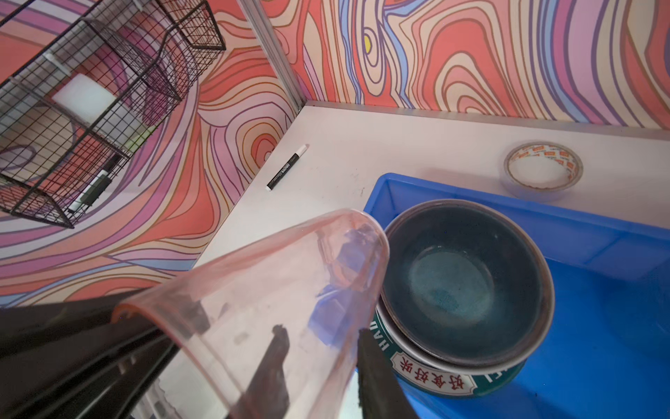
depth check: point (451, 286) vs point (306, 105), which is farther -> point (306, 105)
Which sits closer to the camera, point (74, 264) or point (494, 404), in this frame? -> point (494, 404)
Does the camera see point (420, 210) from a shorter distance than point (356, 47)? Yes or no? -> yes
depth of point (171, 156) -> about 53.0 cm
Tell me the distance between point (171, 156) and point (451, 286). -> about 58.6 cm
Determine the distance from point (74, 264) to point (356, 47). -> about 71.0 cm
